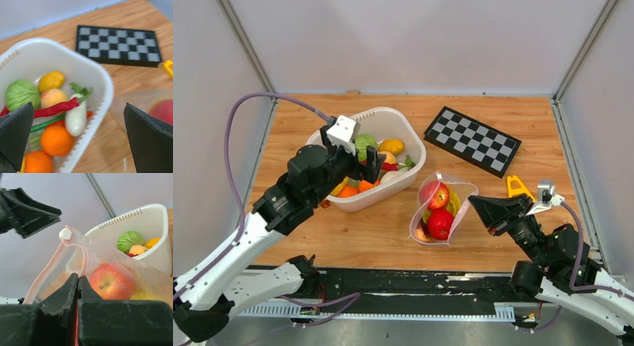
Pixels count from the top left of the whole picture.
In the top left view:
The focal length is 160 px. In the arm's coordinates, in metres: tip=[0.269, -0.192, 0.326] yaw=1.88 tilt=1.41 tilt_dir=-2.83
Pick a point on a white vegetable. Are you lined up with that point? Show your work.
White vegetable: at (76, 117)
Where the gripper would land, going straight down: (76, 142)
Error right in the image ≈ -0.002 m
Error up in the image ≈ 0.068 m
Image right, in the arm's axes = (cos(yaw), sin(yaw)) = (cos(1.88), sin(1.88)) = (-0.304, 0.953)
Image up, in the arm's axes = (-sin(yaw), cos(yaw)) = (-0.953, -0.304)
Move = error right × image right + error up × image up = -0.002 × (-0.304, 0.953) + 0.068 × (-0.953, -0.304) = (-0.064, -0.023) m
Target = tip + move = (0.269, -0.192) + (-0.064, -0.023) = (0.205, -0.215) m
Length of the move = √((-0.064)² + (-0.023)²) = 0.068 m
Lined up (within 0.02 m)? 0.068 ≥ 0.02, so no
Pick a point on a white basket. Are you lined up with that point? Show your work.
White basket: at (43, 45)
Where the gripper would land, going straight down: (76, 142)
Error right in the image ≈ -0.096 m
Error up in the image ≈ 0.254 m
Image right, in the arm's axes = (cos(yaw), sin(yaw)) = (cos(1.88), sin(1.88)) = (-0.304, 0.953)
Image up, in the arm's axes = (-sin(yaw), cos(yaw)) = (-0.953, -0.304)
Move = error right × image right + error up × image up = -0.096 × (-0.304, 0.953) + 0.254 × (-0.953, -0.304) = (-0.213, -0.169) m
Target = tip + move = (0.269, -0.192) + (-0.213, -0.169) = (0.056, -0.361) m
Length of the move = √((-0.213)² + (-0.169)²) = 0.272 m
Lined up (within 0.02 m)? 0.272 ≥ 0.02, so no
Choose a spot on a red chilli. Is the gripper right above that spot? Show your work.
Red chilli: at (56, 107)
Where the gripper would land, going straight down: (76, 142)
Error right in the image ≈ -0.053 m
Error up in the image ≈ 0.094 m
Image right, in the arm's axes = (cos(yaw), sin(yaw)) = (cos(1.88), sin(1.88)) = (-0.304, 0.953)
Image up, in the arm's axes = (-sin(yaw), cos(yaw)) = (-0.953, -0.304)
Move = error right × image right + error up × image up = -0.053 × (-0.304, 0.953) + 0.094 × (-0.953, -0.304) = (-0.073, -0.079) m
Target = tip + move = (0.269, -0.192) + (-0.073, -0.079) = (0.196, -0.271) m
Length of the move = √((-0.073)² + (-0.079)²) = 0.108 m
Lined up (within 0.02 m)? 0.108 ≥ 0.02, so no
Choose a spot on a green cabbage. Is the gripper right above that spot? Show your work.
Green cabbage: at (20, 93)
Where the gripper would land, going straight down: (76, 142)
Error right in the image ≈ -0.147 m
Error up in the image ≈ 0.125 m
Image right, in the arm's axes = (cos(yaw), sin(yaw)) = (cos(1.88), sin(1.88)) = (-0.304, 0.953)
Image up, in the arm's axes = (-sin(yaw), cos(yaw)) = (-0.953, -0.304)
Move = error right × image right + error up × image up = -0.147 × (-0.304, 0.953) + 0.125 × (-0.953, -0.304) = (-0.074, -0.178) m
Target = tip + move = (0.269, -0.192) + (-0.074, -0.178) = (0.195, -0.370) m
Length of the move = √((-0.074)² + (-0.178)²) = 0.193 m
Lined up (within 0.02 m)? 0.193 ≥ 0.02, so no
